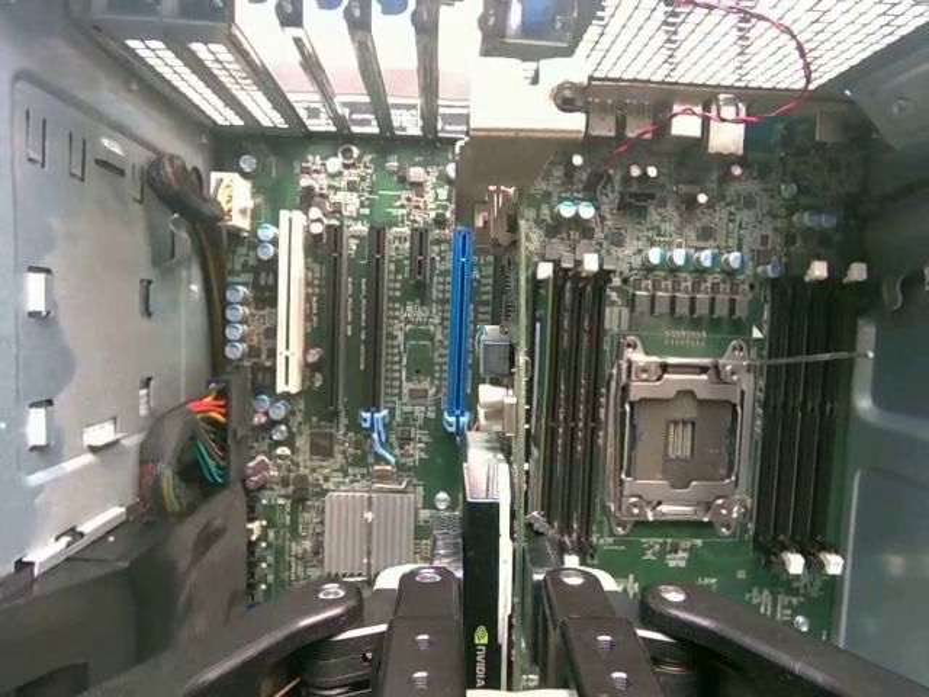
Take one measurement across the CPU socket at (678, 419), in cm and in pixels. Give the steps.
Physical span ≈ 8.4 cm
Edge pixels: (675, 522), (681, 358)
Span in the image = √((681 - 675)² + (522 - 358)²) = 164 px
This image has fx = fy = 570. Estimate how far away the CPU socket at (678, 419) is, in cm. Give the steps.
Distance from the camera = focal length · physical span / span in the image = 570 · 8.4 / 164 = 29.2 cm
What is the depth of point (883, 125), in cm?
23.8
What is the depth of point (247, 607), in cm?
26.7
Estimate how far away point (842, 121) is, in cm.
26.5
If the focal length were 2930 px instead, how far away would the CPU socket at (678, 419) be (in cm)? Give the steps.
Distance from the camera = focal length · physical span / span in the image = 2930 · 8.4 / 164 = 150.1 cm
